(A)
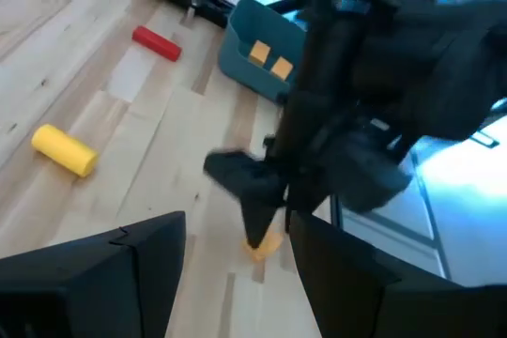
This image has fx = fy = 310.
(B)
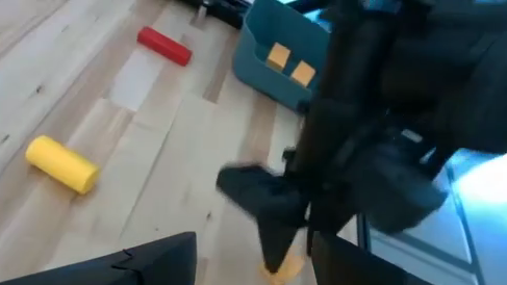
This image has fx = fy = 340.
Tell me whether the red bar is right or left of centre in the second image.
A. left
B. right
A
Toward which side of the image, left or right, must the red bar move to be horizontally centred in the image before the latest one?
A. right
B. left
A
